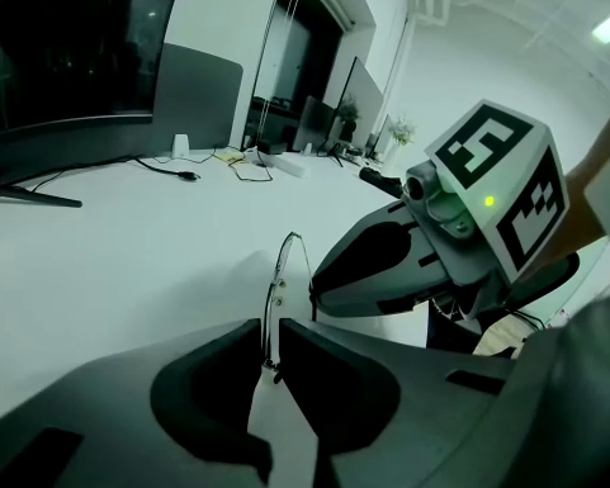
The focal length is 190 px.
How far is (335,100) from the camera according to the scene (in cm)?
131.0

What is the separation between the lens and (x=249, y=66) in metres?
0.586

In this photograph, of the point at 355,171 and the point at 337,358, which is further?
the point at 355,171

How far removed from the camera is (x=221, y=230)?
0.800ft

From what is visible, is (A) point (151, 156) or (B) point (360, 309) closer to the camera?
(B) point (360, 309)

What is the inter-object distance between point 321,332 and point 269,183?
399 millimetres

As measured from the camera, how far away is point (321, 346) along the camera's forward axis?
0.078m

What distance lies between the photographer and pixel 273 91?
42.92 inches

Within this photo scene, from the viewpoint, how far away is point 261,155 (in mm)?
531

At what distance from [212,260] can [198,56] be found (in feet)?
1.465

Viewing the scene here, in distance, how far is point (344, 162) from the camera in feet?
3.574

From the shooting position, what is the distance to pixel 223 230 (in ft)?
0.806

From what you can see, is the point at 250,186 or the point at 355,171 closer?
the point at 250,186

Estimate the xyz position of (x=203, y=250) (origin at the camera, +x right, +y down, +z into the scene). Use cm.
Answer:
(-11.8, 0.9, 20.5)

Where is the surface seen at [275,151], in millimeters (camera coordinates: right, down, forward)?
(-83, -283, 539)

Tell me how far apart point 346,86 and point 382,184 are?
1.437ft

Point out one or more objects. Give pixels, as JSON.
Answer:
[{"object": "glasses", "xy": [285, 266]}]

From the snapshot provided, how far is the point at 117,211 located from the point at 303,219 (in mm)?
301
